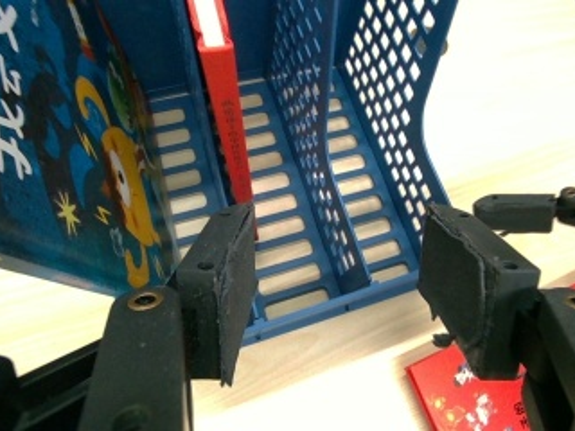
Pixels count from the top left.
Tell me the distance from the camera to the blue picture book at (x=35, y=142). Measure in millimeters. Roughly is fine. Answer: The camera is 148 mm from the blue picture book at (x=35, y=142).
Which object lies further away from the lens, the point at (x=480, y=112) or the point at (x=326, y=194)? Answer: My answer is the point at (x=480, y=112).
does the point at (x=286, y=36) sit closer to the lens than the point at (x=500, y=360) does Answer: nope
